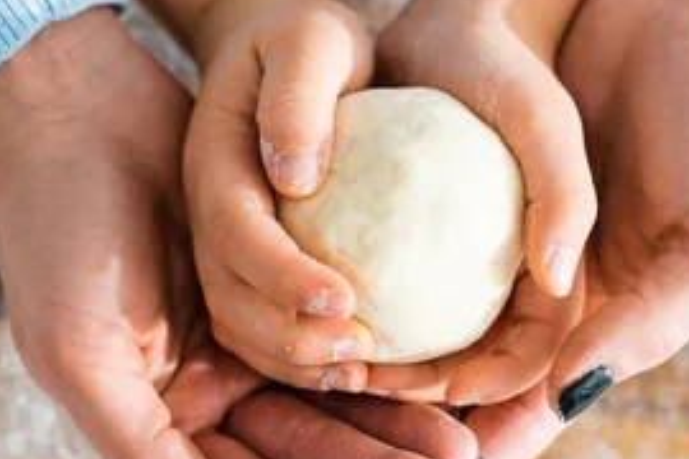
Width-wise, the dough ball comes in at 0.074 metres.
The dough ball is at a depth of 0.649 metres.
